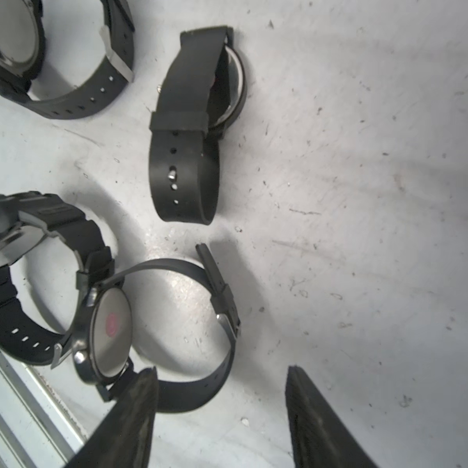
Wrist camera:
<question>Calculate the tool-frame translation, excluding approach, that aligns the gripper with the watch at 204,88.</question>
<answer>left 0.007 m, up 0.089 m</answer>
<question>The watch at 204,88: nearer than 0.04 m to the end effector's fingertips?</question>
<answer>no</answer>
